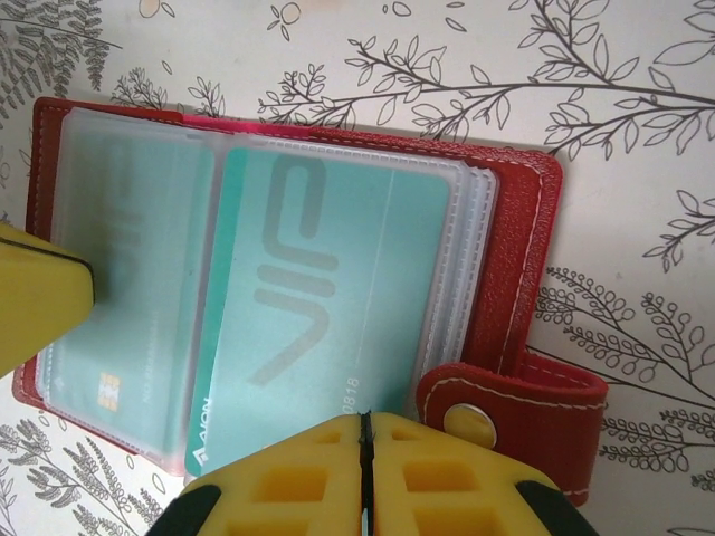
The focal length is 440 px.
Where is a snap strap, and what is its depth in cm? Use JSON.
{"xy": [525, 414], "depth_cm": 7.4}
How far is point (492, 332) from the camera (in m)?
0.091
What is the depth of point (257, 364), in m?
0.106
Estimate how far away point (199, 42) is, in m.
0.125
